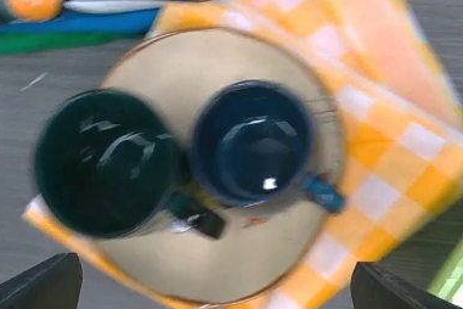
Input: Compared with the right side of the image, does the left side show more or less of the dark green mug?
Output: more
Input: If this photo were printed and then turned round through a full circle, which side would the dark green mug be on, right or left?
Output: left
